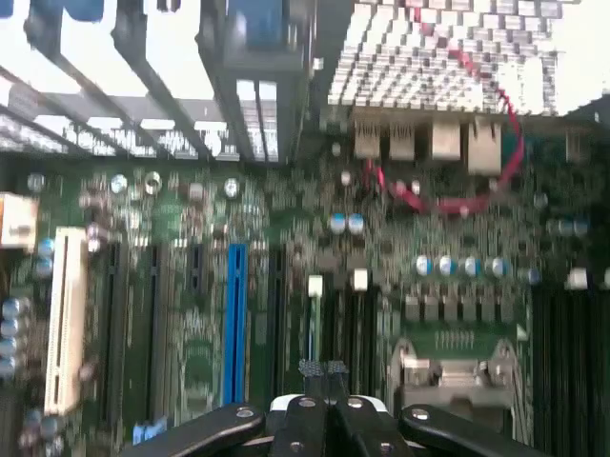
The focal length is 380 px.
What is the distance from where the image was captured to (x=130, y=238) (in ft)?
0.636

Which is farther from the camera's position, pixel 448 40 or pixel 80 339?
pixel 80 339

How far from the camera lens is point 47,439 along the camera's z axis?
7.28 inches

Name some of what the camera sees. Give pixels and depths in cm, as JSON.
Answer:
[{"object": "finned heatsink", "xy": [438, 49], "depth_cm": 11.8}]

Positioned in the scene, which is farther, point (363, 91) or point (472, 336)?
point (472, 336)

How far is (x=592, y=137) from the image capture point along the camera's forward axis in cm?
21.0

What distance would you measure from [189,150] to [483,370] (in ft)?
0.622

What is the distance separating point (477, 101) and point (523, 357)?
5.51 inches

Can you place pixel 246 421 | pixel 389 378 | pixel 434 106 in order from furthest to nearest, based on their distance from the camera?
pixel 389 378, pixel 434 106, pixel 246 421

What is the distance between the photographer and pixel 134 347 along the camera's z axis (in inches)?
7.49

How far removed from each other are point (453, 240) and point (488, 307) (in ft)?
0.130

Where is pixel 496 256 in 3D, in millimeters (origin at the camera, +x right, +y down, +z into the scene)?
(106, 13, 206)

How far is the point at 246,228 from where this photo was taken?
0.651 ft

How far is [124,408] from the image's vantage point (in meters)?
0.188

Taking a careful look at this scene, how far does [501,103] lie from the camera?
6.44 inches

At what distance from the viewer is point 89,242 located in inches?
7.32

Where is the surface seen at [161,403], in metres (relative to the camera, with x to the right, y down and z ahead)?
(-0.072, 0.086, 0.188)

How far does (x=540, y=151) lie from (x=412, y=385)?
145 millimetres
